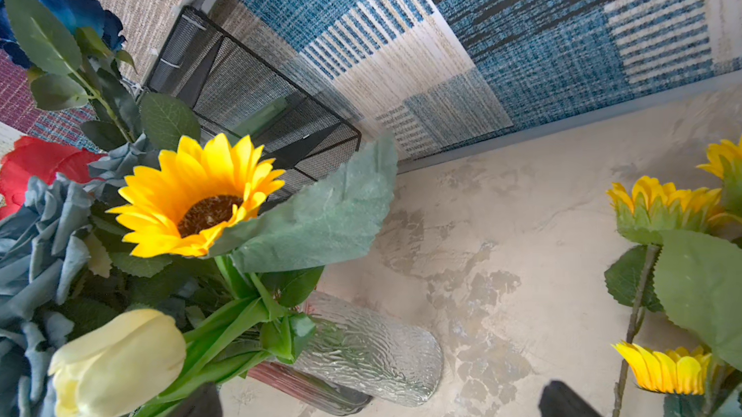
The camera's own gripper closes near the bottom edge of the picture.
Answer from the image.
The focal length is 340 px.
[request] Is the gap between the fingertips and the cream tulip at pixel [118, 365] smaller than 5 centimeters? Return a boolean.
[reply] false
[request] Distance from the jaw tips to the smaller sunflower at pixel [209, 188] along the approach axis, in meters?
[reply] Estimated 0.092 meters.
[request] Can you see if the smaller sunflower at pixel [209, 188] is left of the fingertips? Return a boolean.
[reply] true
